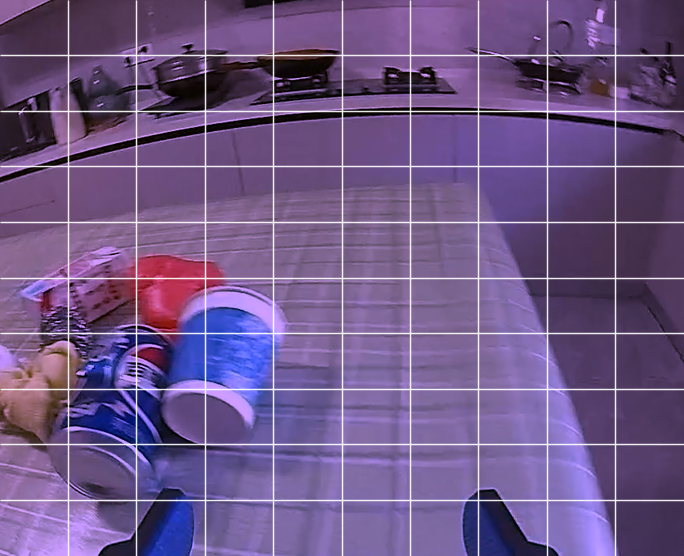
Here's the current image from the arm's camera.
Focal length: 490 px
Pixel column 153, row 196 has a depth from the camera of 70 in.
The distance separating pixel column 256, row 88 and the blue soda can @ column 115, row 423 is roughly 79 in.
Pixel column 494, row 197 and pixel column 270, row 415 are 61 in apart.
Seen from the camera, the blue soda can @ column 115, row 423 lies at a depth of 9 in.
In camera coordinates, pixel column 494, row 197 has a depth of 66 in.
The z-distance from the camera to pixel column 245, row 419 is 10 in.
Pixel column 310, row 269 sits 18 in from the camera.
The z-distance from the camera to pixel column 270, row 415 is 12 in.
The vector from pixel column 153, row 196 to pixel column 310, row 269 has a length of 61 in.
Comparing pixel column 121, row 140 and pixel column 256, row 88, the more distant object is pixel column 256, row 88.
